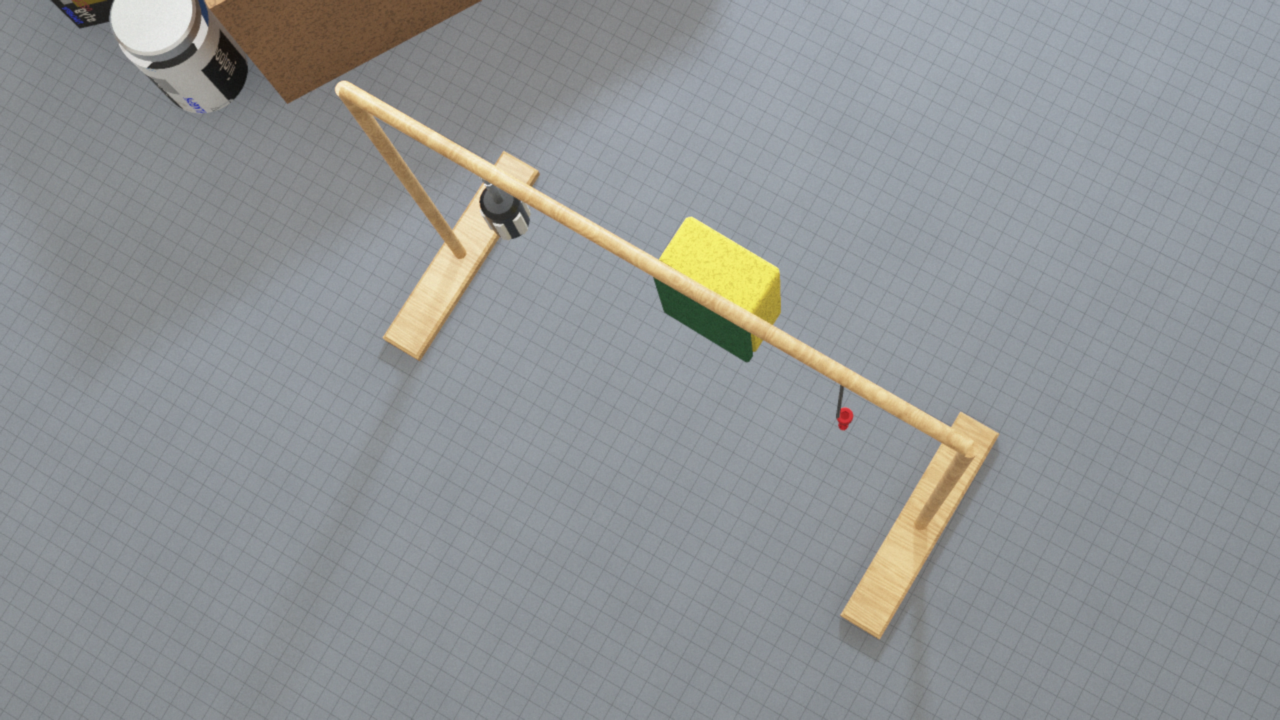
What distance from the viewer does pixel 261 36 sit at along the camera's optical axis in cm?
113.4

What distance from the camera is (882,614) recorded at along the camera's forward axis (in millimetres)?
1110

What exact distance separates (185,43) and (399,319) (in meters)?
0.24

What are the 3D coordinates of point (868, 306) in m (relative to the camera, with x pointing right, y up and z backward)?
(0.159, 0.037, -1.167)

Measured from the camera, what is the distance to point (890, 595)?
1.11 metres

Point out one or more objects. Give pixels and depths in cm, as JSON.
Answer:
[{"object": "sponge", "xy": [725, 280], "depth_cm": 85.1}, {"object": "screwdriver", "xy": [503, 212], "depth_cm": 92.7}]

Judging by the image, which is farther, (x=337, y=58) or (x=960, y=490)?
(x=337, y=58)

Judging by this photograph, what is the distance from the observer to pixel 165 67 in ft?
3.78

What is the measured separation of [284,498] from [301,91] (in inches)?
11.79

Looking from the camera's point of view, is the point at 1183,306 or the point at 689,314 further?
the point at 1183,306

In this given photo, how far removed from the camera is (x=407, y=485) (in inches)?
46.04

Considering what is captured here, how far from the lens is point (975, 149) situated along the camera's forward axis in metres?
1.18

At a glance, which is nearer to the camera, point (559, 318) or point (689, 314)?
point (689, 314)

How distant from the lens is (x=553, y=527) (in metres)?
1.15

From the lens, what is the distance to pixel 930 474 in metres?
1.13

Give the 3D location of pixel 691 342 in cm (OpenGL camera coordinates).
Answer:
(3.6, 1.2, -117.3)

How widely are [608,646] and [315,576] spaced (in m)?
0.21

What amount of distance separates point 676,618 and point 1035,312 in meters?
0.32
